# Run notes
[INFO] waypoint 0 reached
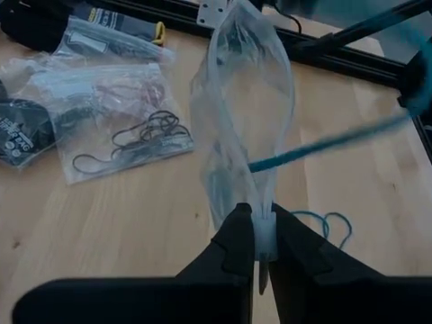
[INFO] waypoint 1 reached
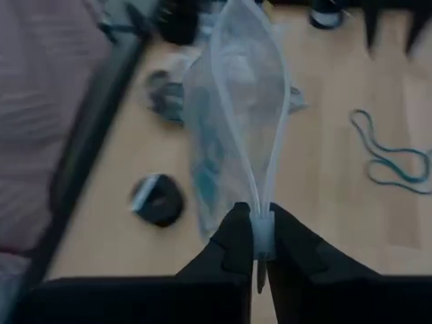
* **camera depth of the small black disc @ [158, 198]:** 39.3 cm.
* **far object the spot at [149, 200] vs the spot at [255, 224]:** The spot at [149, 200].
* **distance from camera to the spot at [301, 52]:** 52.7 cm.
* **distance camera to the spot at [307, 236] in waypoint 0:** 7.5 cm.
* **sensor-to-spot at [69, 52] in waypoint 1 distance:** 125.7 cm.
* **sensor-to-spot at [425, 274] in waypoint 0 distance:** 35.3 cm.
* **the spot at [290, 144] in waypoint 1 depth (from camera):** 44.0 cm.
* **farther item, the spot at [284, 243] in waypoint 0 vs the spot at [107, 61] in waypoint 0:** The spot at [107, 61] in waypoint 0.
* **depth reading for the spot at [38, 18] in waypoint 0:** 44.4 cm.
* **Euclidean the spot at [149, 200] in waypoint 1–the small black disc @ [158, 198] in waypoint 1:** 1.3 cm.
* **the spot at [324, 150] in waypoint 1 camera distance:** 42.7 cm.
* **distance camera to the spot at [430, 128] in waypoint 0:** 64.9 cm.
